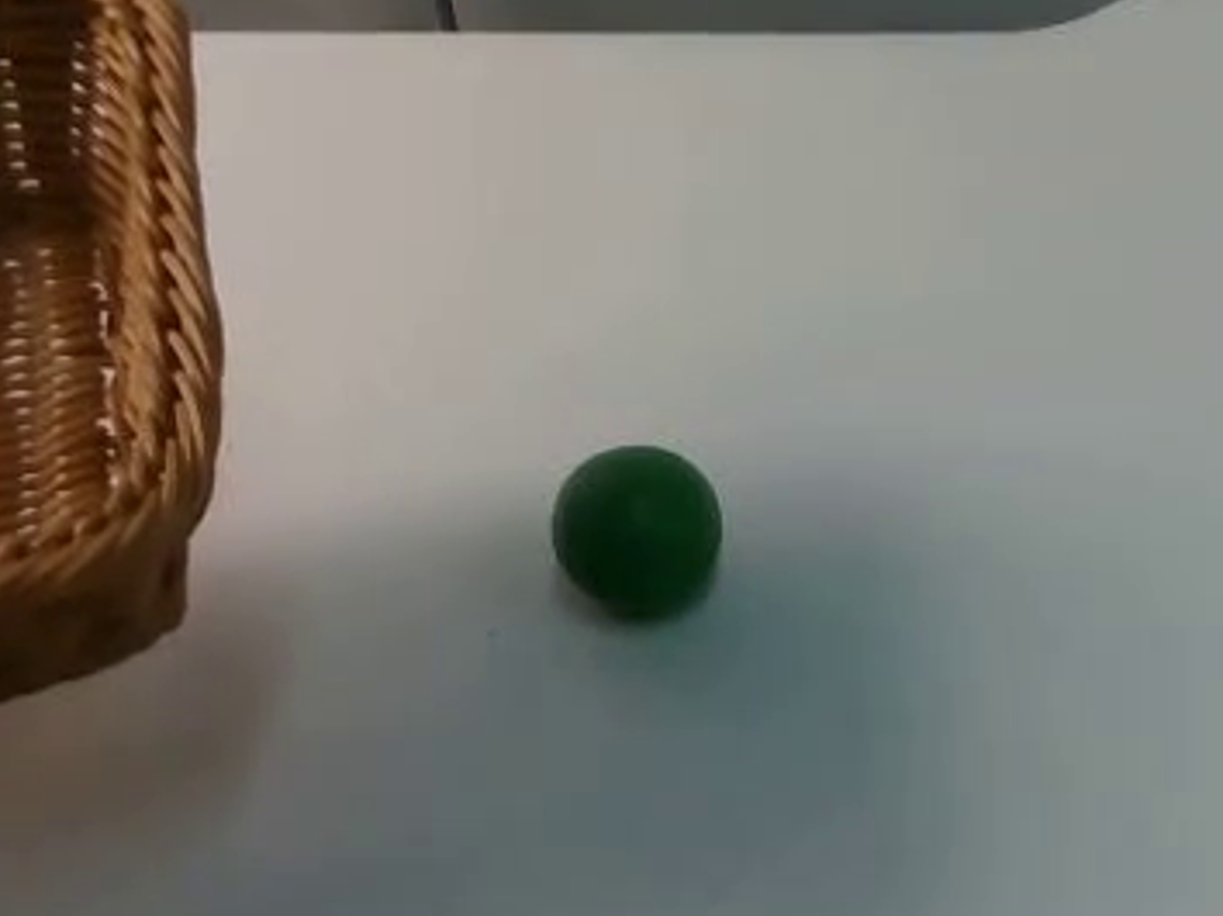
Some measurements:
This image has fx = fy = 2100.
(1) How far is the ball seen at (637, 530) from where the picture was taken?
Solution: 21.0 inches
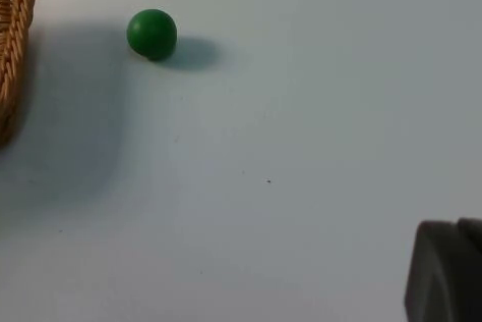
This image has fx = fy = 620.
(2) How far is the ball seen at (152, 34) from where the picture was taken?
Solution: 21.0 inches
